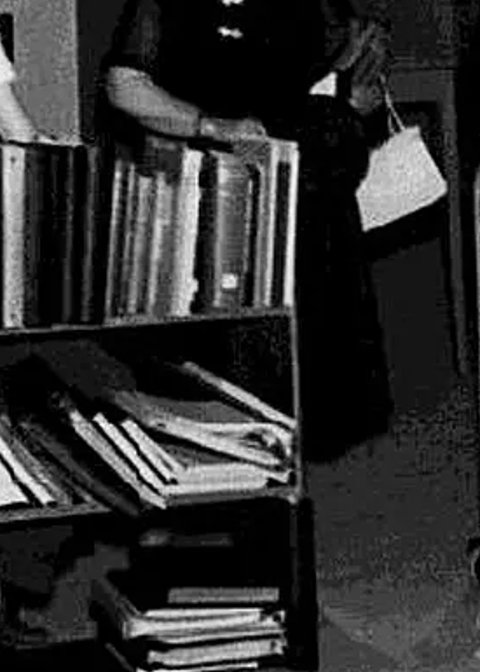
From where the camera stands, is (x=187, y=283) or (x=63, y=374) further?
(x=63, y=374)

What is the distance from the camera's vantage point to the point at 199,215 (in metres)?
3.94

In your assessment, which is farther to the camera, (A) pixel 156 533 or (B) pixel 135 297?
(A) pixel 156 533

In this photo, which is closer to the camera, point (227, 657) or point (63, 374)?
point (227, 657)

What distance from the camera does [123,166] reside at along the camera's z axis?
154 inches

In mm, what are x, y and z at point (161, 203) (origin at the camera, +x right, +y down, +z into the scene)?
(-140, -237, 3922)

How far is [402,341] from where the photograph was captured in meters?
7.90

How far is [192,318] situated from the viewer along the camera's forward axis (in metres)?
3.95

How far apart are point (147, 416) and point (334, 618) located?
4.28ft

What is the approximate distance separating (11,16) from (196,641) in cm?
275

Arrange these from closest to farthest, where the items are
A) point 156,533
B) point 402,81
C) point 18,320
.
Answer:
point 18,320 → point 156,533 → point 402,81

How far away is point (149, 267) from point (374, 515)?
2546 mm

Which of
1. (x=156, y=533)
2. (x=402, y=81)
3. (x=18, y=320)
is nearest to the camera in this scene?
(x=18, y=320)

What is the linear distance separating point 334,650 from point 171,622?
1.00m

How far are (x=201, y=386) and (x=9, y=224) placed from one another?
2.05 feet

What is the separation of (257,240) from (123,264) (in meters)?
0.25

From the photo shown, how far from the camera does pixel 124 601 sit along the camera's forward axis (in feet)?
13.2

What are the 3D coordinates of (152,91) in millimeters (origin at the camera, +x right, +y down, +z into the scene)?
(-196, -550, 4938)

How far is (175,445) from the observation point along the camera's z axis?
3.98 metres

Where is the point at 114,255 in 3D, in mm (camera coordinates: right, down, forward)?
(-224, -143, 3913)

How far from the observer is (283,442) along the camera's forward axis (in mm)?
3983

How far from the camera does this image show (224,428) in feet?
13.1

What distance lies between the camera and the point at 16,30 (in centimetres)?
636
